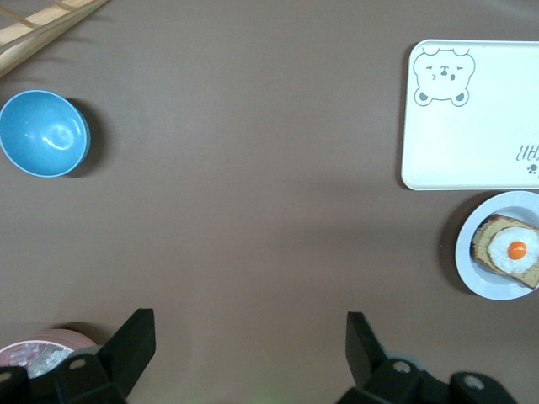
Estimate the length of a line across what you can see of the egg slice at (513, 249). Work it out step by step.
True size ≈ 8.7 cm
Edges: (513, 227), (513, 272)
Apparent size = 272 - 227 = 45 px
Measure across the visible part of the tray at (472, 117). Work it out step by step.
True size ≈ 26.9 cm
Edges: (470, 40), (470, 188)
Apparent size = 188 - 40 = 148 px
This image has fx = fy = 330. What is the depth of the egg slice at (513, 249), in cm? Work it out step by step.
Depth = focal length * true size / apparent size = 330 * 8.7 / 45 = 63.8 cm
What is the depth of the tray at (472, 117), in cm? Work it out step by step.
Depth = focal length * true size / apparent size = 330 * 26.9 / 148 = 60.0 cm
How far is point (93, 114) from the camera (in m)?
0.56
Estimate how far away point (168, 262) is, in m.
0.62
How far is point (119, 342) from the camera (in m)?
0.12
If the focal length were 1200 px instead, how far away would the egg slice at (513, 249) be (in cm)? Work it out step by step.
Depth = focal length * true size / apparent size = 1200 * 8.7 / 45 = 232.0 cm
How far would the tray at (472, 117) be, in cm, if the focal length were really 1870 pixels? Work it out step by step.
Depth = focal length * true size / apparent size = 1870 * 26.9 / 148 = 339.9 cm
